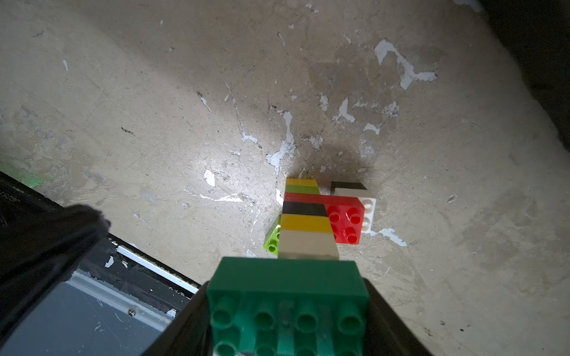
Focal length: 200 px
### i need the depth for the spot at pixel <132, 267>
Options: 0.147 meters | 0.086 meters | 0.427 meters | 0.251 meters
0.251 meters

### How far away from the viewer does the spot at pixel <356, 188> sit?
Options: 0.092 meters | 0.044 meters | 0.401 meters | 0.192 meters
0.192 meters

### Give an estimate of the distance between the spot at pixel <89, 133> and the spot at pixel <229, 316>.
Options: 0.476 meters | 0.241 meters
0.241 meters

### I'd like the distance from the camera to the spot at pixel <229, 316>.
Options: 0.075 meters | 0.151 meters | 0.107 meters | 0.214 meters
0.075 meters

### Let me know the depth of the spot at pixel <53, 130>.
Options: 0.102 meters | 0.207 meters
0.207 meters

